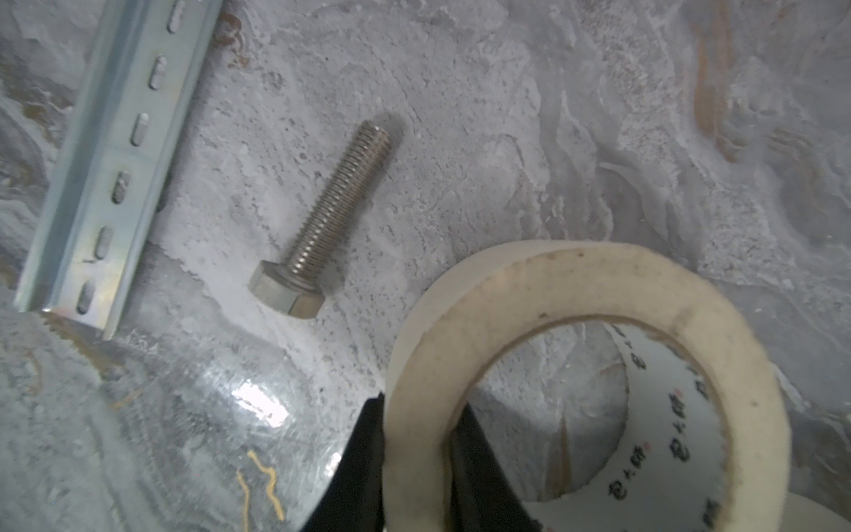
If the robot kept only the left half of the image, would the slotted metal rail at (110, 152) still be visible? Yes.
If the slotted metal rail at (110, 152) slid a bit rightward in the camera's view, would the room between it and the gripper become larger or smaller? Smaller.
